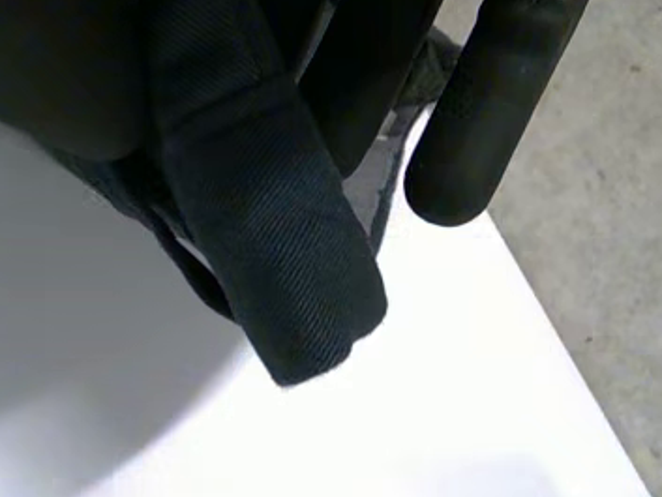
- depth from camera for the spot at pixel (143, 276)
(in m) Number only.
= 0.217
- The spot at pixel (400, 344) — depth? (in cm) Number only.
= 34.6
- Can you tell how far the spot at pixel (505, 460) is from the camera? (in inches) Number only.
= 15.3
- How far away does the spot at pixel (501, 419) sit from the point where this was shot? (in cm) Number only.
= 41.1
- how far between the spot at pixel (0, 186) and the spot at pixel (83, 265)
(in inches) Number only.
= 1.2
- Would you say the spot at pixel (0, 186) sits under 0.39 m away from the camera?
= Yes.
